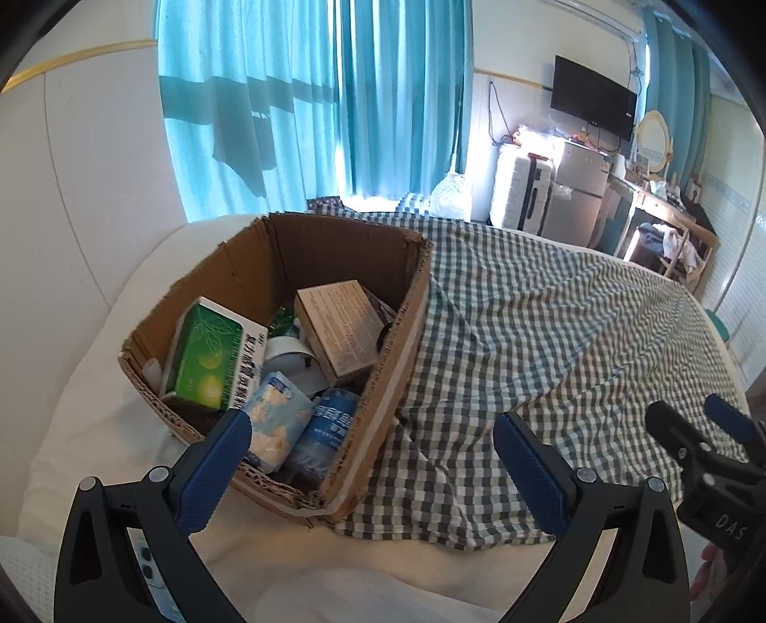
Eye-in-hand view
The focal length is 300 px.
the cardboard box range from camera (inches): 14.3
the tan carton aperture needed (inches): 3.2
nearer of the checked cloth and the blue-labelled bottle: blue-labelled bottle
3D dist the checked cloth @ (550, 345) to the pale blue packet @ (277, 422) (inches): 15.0
